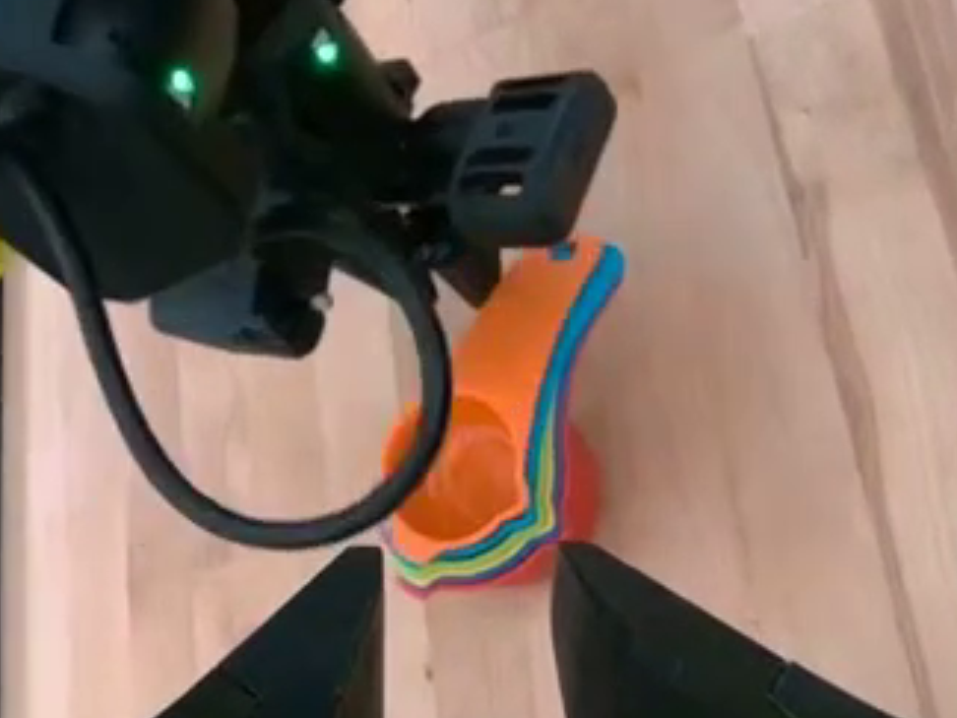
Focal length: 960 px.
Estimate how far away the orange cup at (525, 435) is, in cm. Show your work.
Actual span ≈ 13.5 cm
Edge pixels: (468, 585), (600, 243)
Span in pixels = √((600 − 468)² + (585 − 243)²) = 367 px
Distance = focal length × actual span / span in pixels = 960 × 13.5 / 367 = 35.3 cm
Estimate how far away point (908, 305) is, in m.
0.34
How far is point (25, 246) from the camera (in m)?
0.22
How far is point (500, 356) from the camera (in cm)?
35.5
